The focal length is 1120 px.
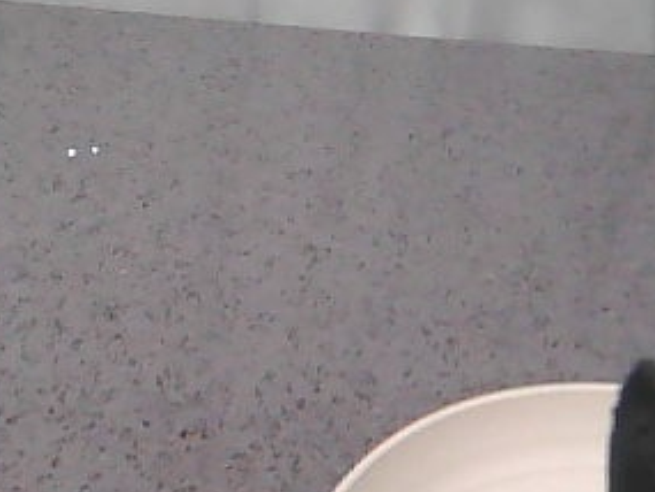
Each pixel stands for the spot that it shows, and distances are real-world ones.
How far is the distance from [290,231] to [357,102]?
0.460ft

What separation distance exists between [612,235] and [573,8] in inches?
8.69

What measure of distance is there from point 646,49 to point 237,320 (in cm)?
38.2

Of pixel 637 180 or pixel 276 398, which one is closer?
pixel 276 398

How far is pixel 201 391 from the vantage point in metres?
0.401

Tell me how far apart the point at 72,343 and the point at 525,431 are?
0.167 meters

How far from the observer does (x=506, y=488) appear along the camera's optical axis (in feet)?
1.187

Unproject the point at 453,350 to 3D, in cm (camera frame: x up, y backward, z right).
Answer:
(-4.0, -43.6, 4.8)

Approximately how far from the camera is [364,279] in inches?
18.52

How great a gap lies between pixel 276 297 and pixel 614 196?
19.0 centimetres

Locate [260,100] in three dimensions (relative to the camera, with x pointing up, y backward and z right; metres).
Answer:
(0.078, -0.604, -0.036)

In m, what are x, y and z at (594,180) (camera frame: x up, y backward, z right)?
(0.032, -0.562, 0.130)

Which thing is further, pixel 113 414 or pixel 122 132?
pixel 122 132

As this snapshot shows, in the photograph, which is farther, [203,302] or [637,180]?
[637,180]

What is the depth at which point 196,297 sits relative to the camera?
0.448 metres

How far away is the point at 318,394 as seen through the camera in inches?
16.00

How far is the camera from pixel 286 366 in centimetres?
41.7

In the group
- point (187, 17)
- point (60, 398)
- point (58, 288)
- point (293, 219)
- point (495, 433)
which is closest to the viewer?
point (495, 433)

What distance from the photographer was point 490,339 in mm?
444

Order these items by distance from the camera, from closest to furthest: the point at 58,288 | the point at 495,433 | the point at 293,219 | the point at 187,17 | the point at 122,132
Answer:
1. the point at 495,433
2. the point at 58,288
3. the point at 293,219
4. the point at 122,132
5. the point at 187,17

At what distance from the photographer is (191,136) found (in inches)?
22.11

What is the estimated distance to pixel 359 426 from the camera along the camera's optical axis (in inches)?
15.51

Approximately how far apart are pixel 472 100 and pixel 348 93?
0.226 feet
